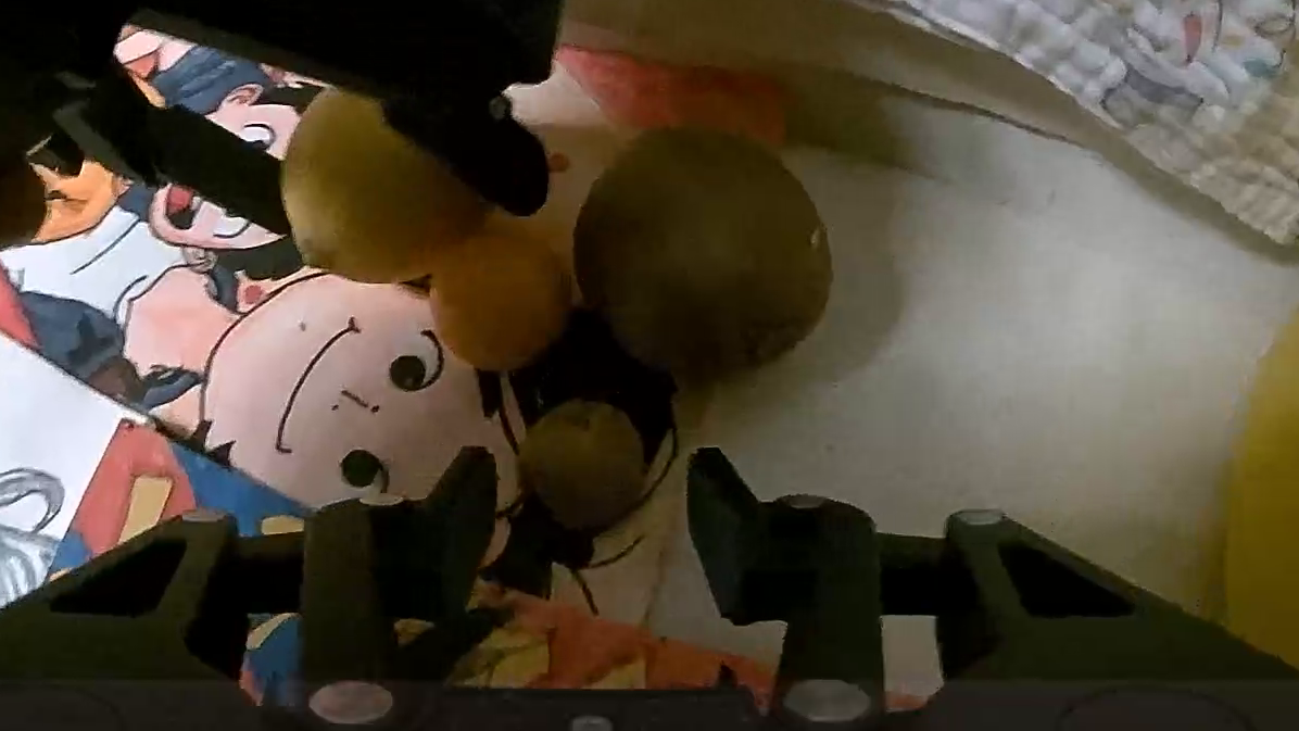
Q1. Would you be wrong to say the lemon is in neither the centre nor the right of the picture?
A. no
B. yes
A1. A

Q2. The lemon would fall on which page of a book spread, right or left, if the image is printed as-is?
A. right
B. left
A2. B

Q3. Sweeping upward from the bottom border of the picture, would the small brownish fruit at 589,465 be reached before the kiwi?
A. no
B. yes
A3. B

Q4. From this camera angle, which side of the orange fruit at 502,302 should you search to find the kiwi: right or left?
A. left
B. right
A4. B

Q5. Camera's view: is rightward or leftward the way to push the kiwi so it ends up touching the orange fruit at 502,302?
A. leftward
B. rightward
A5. A

